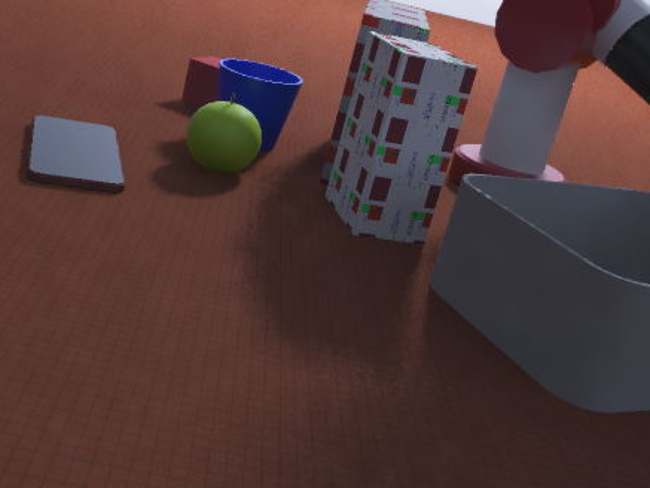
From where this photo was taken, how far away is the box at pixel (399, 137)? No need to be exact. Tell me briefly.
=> Maybe 723 mm.
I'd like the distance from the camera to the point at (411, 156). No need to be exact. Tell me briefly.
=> About 734 mm.
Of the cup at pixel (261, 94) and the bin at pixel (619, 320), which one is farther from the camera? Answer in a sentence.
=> It's the cup.
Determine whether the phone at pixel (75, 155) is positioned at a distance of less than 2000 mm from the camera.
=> yes
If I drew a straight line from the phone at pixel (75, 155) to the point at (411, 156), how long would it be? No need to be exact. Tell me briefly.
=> Looks like 283 mm.
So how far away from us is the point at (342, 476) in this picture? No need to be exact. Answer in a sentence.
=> That's 437 mm.
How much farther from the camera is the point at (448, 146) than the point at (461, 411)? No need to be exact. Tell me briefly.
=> 214 mm.
